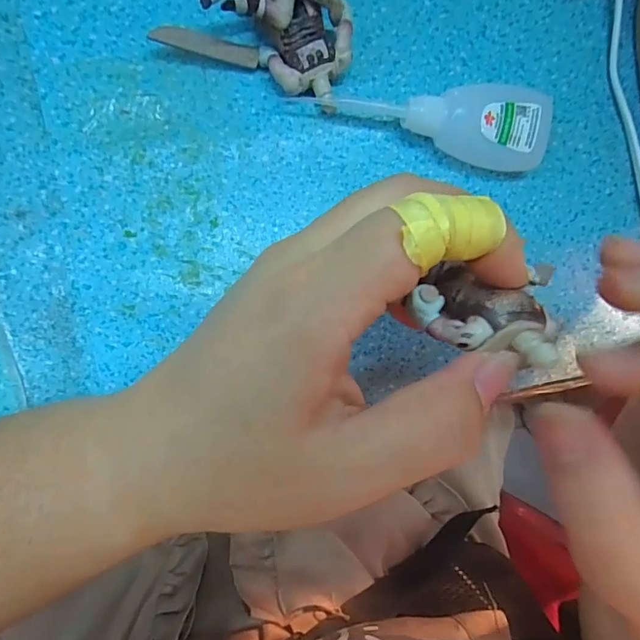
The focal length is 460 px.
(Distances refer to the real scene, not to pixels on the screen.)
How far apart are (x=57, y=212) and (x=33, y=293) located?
3.5 cm

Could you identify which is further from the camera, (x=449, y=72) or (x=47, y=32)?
(x=449, y=72)

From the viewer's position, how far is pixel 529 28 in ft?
0.754

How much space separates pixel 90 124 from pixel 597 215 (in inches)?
9.50

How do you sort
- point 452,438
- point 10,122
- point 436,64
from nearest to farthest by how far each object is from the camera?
point 452,438 → point 10,122 → point 436,64

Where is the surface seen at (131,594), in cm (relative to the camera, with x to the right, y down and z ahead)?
(-12.3, 17.9, 30.0)

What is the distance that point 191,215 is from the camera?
203mm

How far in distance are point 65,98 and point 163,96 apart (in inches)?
1.57

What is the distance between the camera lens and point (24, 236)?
19.0 centimetres

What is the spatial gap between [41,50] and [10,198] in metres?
0.064

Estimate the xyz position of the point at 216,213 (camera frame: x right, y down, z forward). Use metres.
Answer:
(-0.046, -0.047, 0.204)

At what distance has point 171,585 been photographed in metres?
0.322

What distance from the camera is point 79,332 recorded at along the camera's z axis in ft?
0.637

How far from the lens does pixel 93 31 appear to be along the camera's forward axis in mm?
197

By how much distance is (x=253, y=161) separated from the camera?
0.207 meters

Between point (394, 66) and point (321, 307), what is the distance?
164 mm

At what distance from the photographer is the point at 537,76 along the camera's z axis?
0.230 meters

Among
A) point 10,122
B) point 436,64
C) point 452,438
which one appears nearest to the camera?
point 452,438

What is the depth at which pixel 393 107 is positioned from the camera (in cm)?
21.7

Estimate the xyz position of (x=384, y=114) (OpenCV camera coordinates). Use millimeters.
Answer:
(30, -96, 216)

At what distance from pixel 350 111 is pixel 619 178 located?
142 millimetres

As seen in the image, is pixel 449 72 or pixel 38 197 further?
pixel 449 72

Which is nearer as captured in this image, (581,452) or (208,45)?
(581,452)
